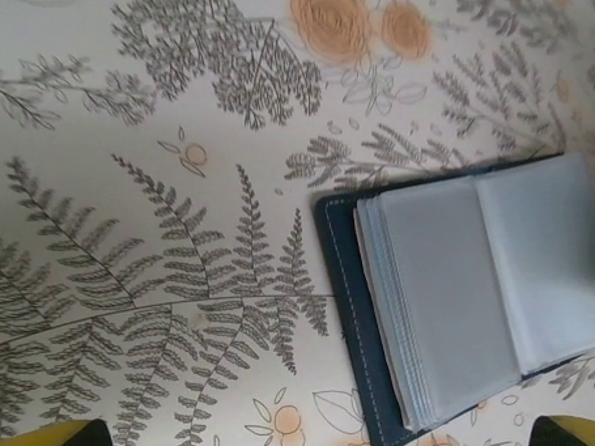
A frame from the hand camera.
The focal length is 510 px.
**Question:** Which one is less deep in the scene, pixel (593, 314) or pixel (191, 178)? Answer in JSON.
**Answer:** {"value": "pixel (191, 178)"}

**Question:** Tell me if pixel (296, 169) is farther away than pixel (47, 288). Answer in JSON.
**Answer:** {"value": true}

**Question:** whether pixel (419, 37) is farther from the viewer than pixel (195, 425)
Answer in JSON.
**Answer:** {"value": true}

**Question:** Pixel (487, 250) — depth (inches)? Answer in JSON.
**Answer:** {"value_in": 9.0}

